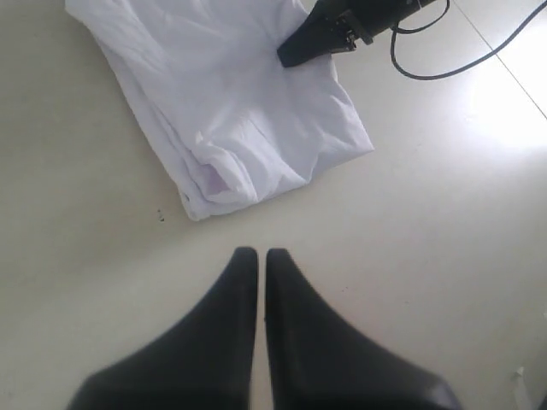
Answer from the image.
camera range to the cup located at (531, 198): not in the image
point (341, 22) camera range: 38.5 cm
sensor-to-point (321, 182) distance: 45.6 cm
